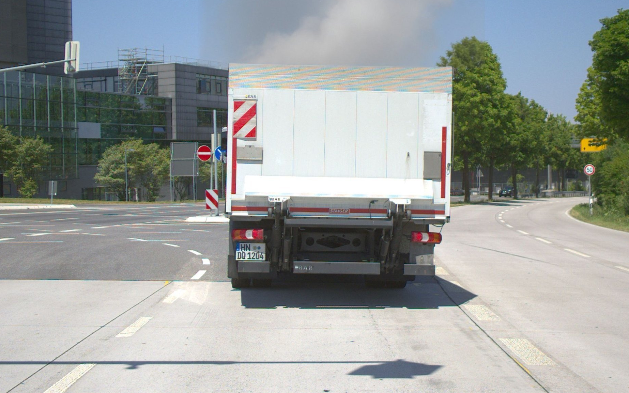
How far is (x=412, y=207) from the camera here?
12.7 m

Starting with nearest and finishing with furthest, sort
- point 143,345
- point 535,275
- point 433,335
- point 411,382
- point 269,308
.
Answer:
point 411,382
point 143,345
point 433,335
point 269,308
point 535,275

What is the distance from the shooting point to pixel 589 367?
9.59 meters

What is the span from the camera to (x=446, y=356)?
10066 millimetres

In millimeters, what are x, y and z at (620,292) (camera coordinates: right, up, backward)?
(4288, -1329, -16365)

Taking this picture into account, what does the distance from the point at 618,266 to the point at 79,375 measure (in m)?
14.6

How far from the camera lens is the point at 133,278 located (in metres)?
17.2

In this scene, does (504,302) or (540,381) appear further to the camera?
(504,302)

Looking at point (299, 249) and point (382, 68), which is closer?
point (382, 68)

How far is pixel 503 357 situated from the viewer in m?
10.0

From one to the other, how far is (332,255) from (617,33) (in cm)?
4467

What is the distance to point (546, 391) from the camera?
8.44 m

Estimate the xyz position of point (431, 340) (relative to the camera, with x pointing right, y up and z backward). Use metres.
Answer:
(1.11, -1.35, -11.04)

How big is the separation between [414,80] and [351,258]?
215 centimetres

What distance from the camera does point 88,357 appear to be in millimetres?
9766

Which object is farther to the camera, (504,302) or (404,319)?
(504,302)

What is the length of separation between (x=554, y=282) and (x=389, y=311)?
16.1 ft

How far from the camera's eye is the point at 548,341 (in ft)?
36.3

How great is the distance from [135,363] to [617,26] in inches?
1957

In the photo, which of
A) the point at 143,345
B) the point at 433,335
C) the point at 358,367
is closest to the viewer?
the point at 358,367

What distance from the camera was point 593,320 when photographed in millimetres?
12880

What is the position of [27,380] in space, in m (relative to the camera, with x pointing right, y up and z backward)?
(-2.14, -1.36, -8.70)

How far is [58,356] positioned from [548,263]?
13355mm
